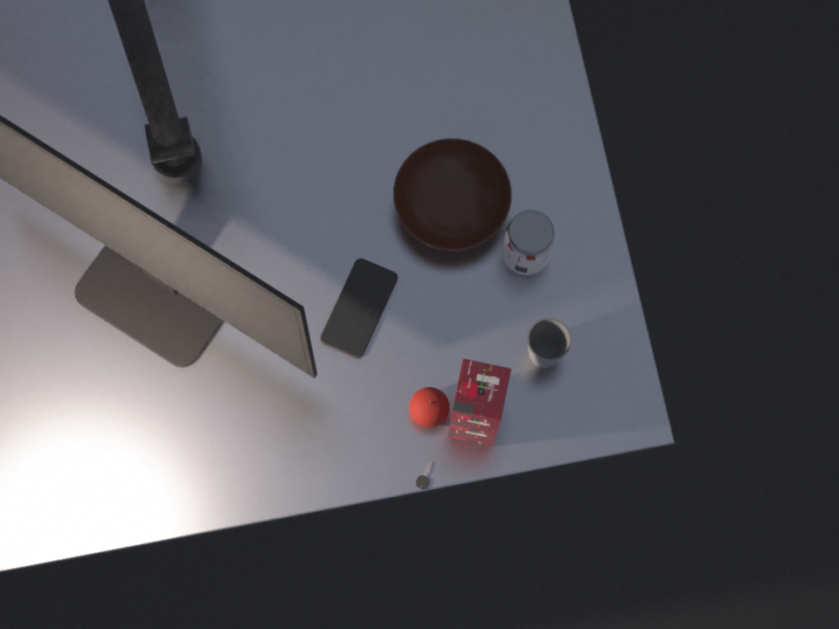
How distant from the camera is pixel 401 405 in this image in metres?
2.482

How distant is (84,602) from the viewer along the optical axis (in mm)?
3112

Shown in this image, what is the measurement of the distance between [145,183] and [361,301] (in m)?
0.390

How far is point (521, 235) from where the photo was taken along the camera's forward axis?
2.442 metres

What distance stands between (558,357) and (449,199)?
1.063 ft

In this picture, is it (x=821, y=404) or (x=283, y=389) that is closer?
(x=283, y=389)

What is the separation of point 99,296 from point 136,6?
0.538 metres

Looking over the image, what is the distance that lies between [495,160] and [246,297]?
55.9 cm

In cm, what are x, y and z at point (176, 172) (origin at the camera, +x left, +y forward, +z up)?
(37.5, 253.9, 21.9)

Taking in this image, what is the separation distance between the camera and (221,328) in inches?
98.85

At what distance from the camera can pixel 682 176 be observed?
3355 mm

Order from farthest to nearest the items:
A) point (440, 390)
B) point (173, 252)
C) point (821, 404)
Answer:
point (821, 404), point (440, 390), point (173, 252)

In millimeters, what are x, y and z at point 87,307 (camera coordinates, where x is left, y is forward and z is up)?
(504, 2507, 11)

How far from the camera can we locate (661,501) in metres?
3.177

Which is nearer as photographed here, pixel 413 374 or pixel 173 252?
pixel 173 252

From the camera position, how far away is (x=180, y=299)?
2512 millimetres

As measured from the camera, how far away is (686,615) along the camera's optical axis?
10.236 ft
